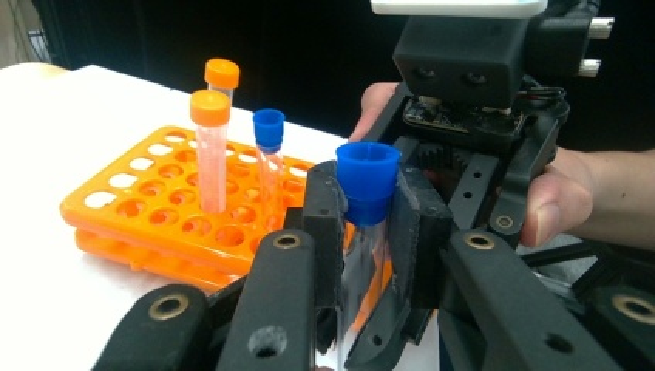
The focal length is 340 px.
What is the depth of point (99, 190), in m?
0.222
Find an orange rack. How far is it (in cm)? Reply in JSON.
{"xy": [138, 218], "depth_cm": 20.9}
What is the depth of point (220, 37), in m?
1.067
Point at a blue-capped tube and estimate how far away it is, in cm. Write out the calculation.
Pixel: (269, 118)
Edge pixels: (258, 170), (283, 170)
Size in the image = 283 - 258 = 25 px
Physical size ≈ 1.4 cm
Distance from the camera = focal length * physical size / size in the image = 340 * 1.4 / 25 = 19.0 cm
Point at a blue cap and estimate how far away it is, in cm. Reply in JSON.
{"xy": [366, 176], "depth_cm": 9.5}
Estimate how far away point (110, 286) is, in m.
0.221
